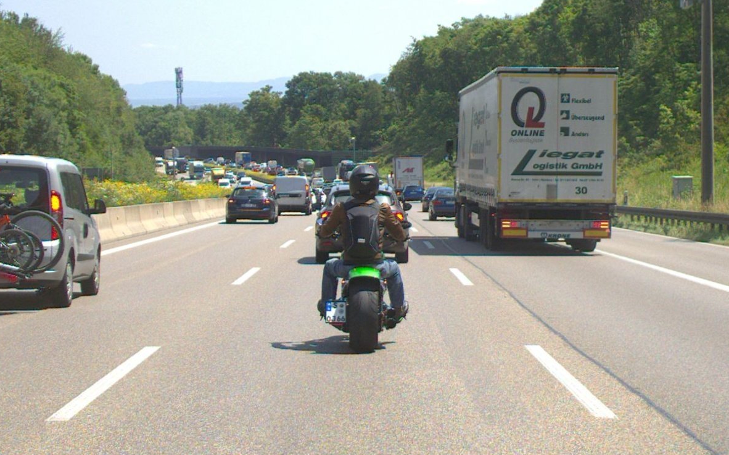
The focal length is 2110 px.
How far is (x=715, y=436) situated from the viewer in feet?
42.2

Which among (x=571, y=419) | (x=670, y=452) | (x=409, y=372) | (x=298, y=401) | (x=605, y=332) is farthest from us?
(x=605, y=332)

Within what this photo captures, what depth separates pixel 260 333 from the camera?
21.3 m

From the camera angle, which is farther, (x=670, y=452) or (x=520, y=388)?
(x=520, y=388)

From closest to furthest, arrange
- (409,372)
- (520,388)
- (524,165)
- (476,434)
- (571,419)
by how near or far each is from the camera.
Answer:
(476,434), (571,419), (520,388), (409,372), (524,165)

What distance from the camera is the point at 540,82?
44132 millimetres

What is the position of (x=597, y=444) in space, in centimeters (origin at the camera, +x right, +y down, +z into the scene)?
(138, 127, 1249)

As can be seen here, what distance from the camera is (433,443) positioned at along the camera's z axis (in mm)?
12427

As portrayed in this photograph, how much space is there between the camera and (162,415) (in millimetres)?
13917

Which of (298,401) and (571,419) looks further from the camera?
(298,401)

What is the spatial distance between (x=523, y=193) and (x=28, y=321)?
22.1 m

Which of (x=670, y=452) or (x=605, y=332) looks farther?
(x=605, y=332)

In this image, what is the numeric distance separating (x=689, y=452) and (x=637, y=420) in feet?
5.03

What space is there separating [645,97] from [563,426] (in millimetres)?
31432

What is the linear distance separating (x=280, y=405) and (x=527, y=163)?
30101mm

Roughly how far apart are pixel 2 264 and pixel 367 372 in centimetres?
812

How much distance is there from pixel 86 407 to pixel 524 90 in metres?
30.2

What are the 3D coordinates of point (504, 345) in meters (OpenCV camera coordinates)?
(1.32, 1.10, 19.91)

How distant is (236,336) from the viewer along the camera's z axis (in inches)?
825

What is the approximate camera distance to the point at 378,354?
17.9 metres

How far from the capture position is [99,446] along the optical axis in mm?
12274

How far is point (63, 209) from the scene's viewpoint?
25.2 metres

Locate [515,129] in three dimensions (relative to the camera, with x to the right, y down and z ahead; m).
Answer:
(3.14, -2.01, 43.78)
